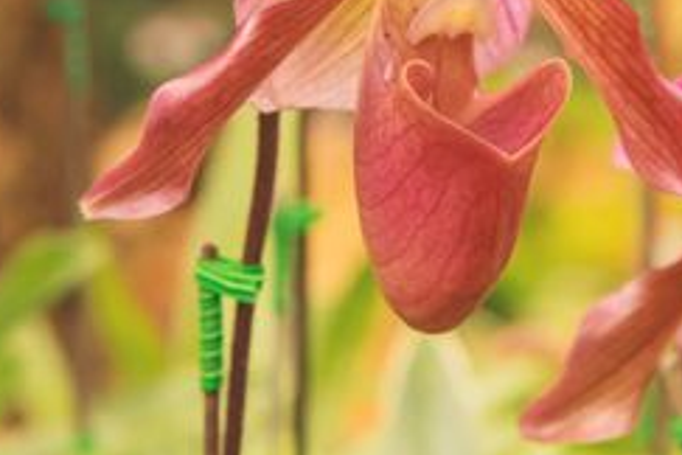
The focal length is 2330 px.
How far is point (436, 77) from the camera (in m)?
0.354
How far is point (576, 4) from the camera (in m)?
0.354
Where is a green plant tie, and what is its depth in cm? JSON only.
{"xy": [211, 307], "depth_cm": 36.0}
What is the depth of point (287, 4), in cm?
34.6
